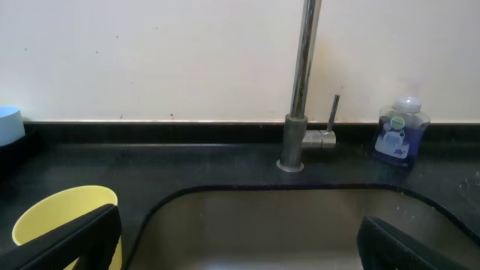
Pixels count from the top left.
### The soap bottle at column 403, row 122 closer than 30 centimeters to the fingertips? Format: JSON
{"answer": false}

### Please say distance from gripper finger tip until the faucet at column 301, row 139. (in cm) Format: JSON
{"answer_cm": 32.5}

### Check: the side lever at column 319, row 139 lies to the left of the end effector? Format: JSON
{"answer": false}

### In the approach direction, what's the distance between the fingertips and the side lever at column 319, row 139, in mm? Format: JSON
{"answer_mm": 299}

